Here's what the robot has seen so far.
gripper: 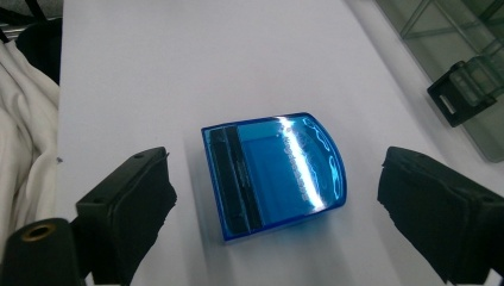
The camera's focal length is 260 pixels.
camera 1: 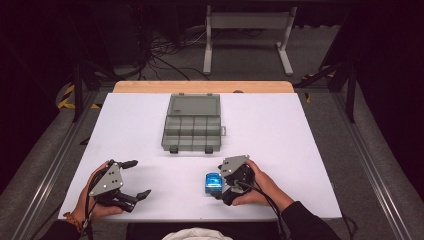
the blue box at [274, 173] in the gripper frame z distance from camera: 110 millimeters.
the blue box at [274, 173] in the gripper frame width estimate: 58 millimeters.
